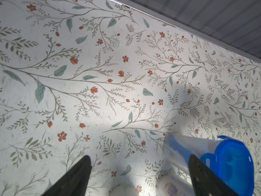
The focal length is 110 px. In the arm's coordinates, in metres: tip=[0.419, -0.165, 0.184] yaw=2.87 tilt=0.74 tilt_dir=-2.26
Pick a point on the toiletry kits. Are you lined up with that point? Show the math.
Toiletry kits: pixel (169, 187)
Going straight down, the gripper lands at: (112, 136)
Error right in the image ≈ 0.117 m
Error up in the image ≈ -0.095 m
Image right, in the arm's axes = (cos(yaw), sin(yaw)) = (cos(2.87), sin(2.87)) = (-0.963, 0.268)
Image up, in the arm's axes = (-sin(yaw), cos(yaw)) = (-0.268, -0.963)
Move = error right * image right + error up * image up = 0.117 * (-0.963, 0.268) + (-0.095) * (-0.268, -0.963) = (-0.087, 0.123) m
Goal = tip + move = (0.419, -0.165) + (-0.087, 0.123) = (0.332, -0.042) m
Distance to move = sqrt((-0.087)^2 + 0.123^2) = 0.151 m
Lined up (within 0.02 m)? 0.151 >= 0.02, so no
